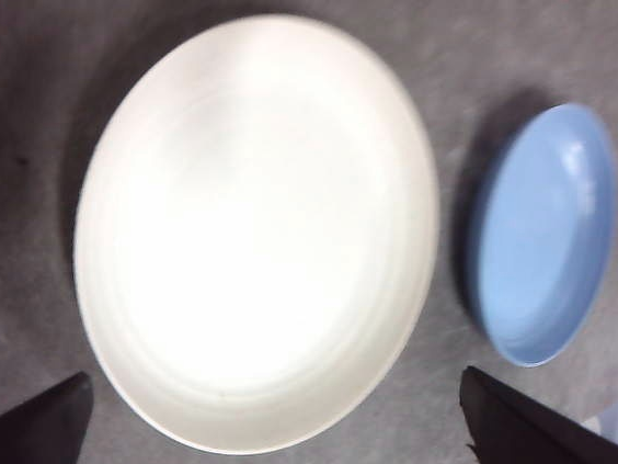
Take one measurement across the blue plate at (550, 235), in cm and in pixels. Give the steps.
Actual size ≈ 19.2 cm
Opposite edges: (509, 361), (574, 103)
Apparent size = √((574 − 509)² + (361 − 103)²) = 266 px
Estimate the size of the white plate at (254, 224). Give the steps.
Actual size ≈ 20.3 cm
Opposite edges: (186, 445), (326, 25)
Apparent size = √((326 − 186)² + (445 − 25)²) = 443 px
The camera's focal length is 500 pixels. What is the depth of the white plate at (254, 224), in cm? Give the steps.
Distance = focal length × actual size / apparent size = 500 × 20.3 / 443 = 22.9 cm
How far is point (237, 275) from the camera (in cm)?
25.1
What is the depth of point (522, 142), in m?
0.33
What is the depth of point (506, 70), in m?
0.35
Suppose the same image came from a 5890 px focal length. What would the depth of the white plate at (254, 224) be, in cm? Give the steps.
Distance = focal length × actual size / apparent size = 5890 × 20.3 / 443 = 269.9 cm
